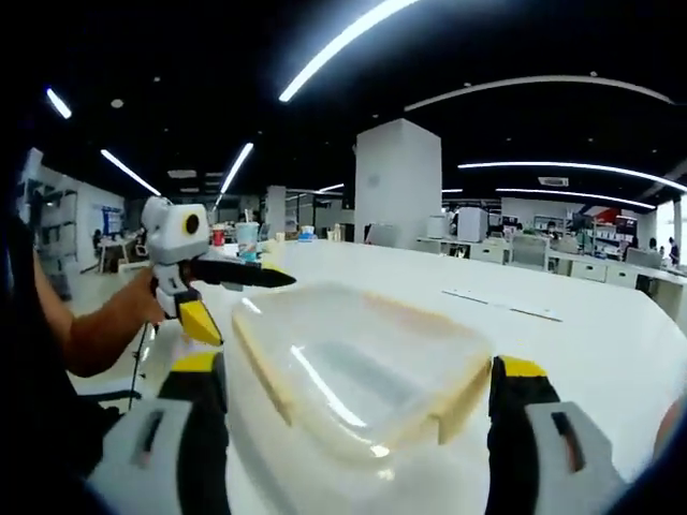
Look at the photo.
farther of the surface at column 359, row 400 and the surface at column 437, row 258: the surface at column 437, row 258
distance the surface at column 219, row 300 to the surface at column 232, row 388: 28 centimeters
the surface at column 219, row 300 distance to camera: 40 centimeters
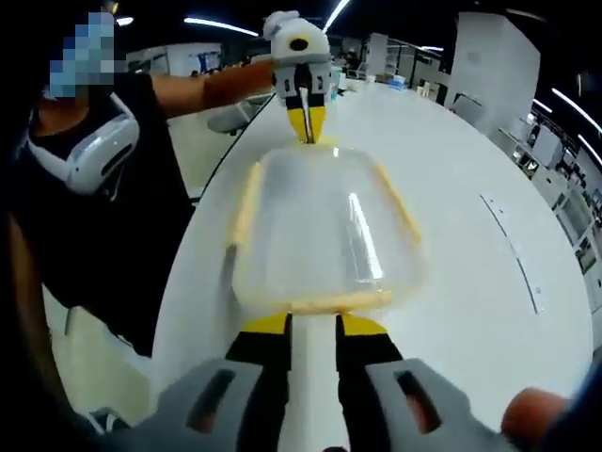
farther of the surface at column 426, row 204 and the surface at column 388, row 99: the surface at column 388, row 99
distance the surface at column 406, row 298 to the surface at column 337, row 283: 8 centimeters
the surface at column 337, row 283 distance to camera: 21 centimeters
